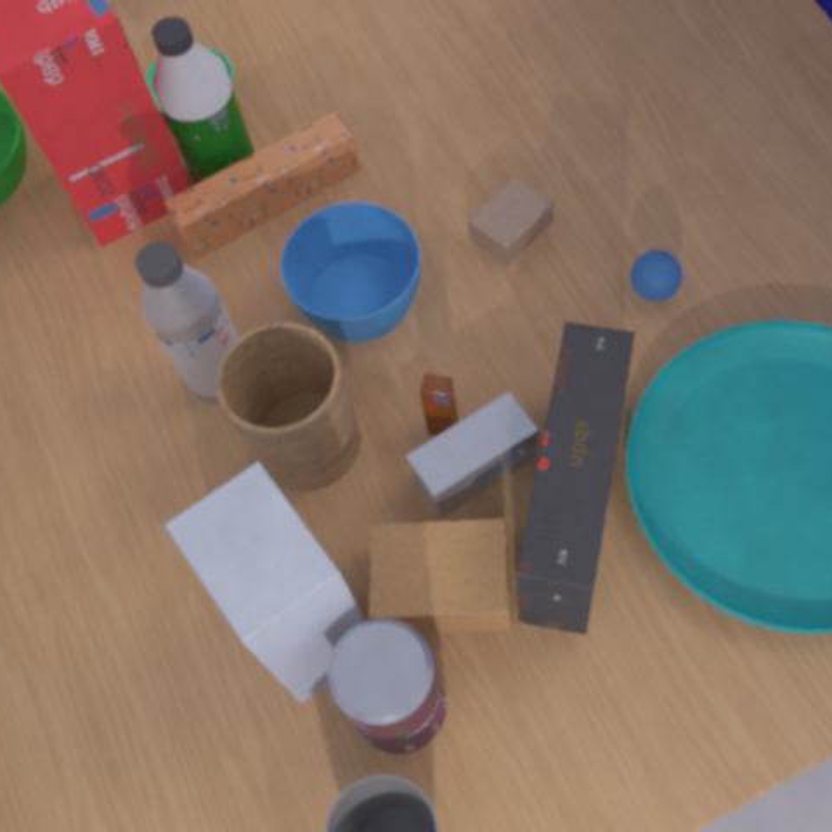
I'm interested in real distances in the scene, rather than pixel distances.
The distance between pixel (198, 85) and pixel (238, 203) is 103 millimetres.
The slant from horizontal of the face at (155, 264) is 0 deg.
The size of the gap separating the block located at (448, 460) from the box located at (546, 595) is 9 millimetres.
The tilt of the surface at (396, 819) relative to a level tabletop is 1 deg.
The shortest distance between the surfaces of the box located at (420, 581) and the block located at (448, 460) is 19 millimetres.
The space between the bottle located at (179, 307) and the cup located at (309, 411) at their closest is 28 millimetres.
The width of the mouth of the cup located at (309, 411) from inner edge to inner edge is 81 millimetres.
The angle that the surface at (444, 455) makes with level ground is 0 deg.
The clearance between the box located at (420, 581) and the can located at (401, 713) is 20 millimetres.
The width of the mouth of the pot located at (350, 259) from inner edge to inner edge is 110 millimetres.
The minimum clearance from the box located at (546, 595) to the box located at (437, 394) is 77 millimetres.
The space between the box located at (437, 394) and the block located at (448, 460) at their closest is 11 millimetres.
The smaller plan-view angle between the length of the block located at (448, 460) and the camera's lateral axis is 32 deg.
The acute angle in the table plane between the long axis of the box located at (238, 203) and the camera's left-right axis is 32 deg.
